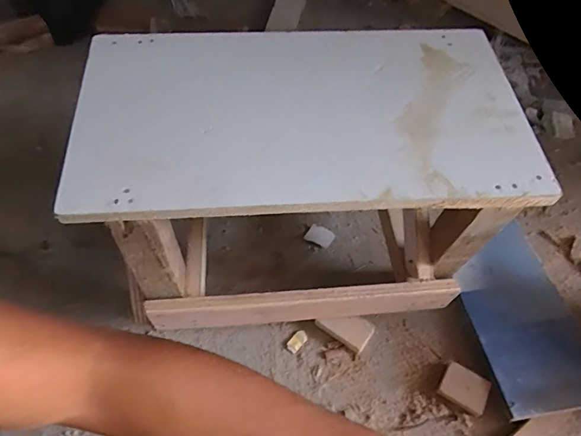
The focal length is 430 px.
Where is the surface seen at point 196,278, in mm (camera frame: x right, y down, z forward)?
(-113, 72, 513)

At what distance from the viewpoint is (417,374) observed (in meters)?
0.545

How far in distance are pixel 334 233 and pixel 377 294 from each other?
0.170 m

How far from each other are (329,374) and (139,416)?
1.067ft

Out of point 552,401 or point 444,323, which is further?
point 444,323

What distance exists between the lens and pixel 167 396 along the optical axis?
259 mm

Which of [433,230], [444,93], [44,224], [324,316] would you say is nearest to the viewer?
[444,93]

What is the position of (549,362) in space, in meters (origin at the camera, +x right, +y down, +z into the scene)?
(0.320, 0.178, 0.527)

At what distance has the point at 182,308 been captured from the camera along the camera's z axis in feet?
1.558

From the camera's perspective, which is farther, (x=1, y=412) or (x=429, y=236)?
(x=429, y=236)

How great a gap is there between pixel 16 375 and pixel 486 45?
0.519 meters

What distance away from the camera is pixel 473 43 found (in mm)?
479

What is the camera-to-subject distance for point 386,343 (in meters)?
0.566

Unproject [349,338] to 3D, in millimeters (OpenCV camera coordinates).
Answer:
(76, 156, 553)

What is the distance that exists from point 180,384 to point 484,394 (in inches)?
15.94

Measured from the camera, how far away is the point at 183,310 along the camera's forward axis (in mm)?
476

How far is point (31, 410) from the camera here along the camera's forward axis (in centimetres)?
22.6

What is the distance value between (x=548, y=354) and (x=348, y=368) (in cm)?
24.9

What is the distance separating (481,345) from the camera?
53.8 cm

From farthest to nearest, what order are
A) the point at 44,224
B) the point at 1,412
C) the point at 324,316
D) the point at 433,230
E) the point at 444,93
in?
1. the point at 44,224
2. the point at 324,316
3. the point at 433,230
4. the point at 444,93
5. the point at 1,412

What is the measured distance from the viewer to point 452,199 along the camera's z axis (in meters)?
0.368

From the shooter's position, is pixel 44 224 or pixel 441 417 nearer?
pixel 441 417

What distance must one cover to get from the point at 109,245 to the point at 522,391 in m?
0.567
